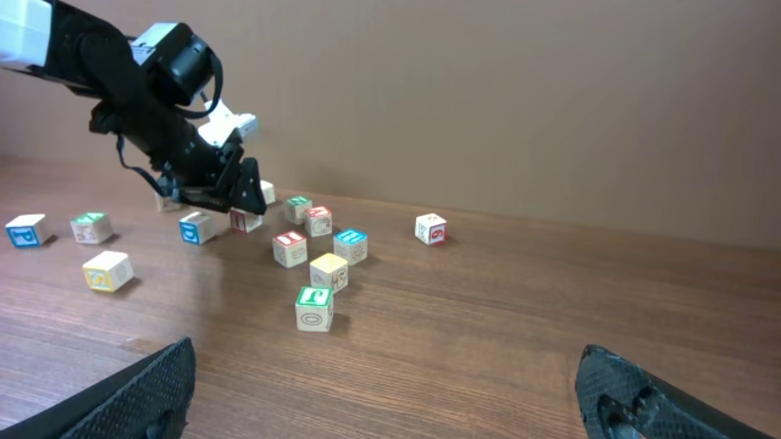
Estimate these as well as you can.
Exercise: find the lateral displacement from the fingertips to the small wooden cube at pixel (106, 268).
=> Left 28.7cm.
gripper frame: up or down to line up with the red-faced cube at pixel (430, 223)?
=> Down.
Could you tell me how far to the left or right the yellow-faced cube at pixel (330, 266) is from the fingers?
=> Left 6.1cm.
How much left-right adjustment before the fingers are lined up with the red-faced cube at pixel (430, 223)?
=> Right 5.4cm.
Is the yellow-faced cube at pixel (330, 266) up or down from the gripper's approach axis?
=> Down.
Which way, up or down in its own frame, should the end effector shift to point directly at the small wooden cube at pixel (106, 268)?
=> Down.
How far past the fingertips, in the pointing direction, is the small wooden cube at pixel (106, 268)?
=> 26.9cm.
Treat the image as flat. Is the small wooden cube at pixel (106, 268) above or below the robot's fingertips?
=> Above.
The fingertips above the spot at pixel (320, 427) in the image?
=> Yes.
